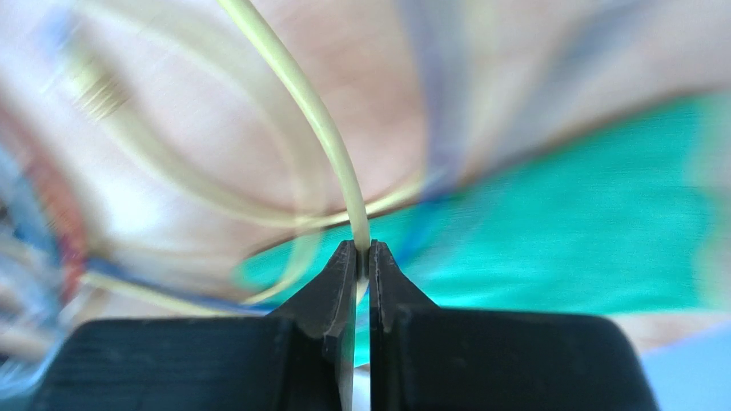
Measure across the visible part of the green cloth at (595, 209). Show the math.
True size ≈ 17.6 cm
Endpoints: (436, 221), (710, 202)
Size in pixels = √((710 - 436)² + (221 - 202)²) = 275 px
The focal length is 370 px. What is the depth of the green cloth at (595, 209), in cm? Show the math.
Distance = focal length × true size / size in pixels = 370 × 17.6 / 275 = 23.7 cm
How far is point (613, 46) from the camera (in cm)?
18.1
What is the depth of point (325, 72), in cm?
18.5
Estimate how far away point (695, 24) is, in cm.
17.7
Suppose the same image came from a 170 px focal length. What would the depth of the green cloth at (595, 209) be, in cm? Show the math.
Distance = focal length × true size / size in pixels = 170 × 17.6 / 275 = 10.9 cm
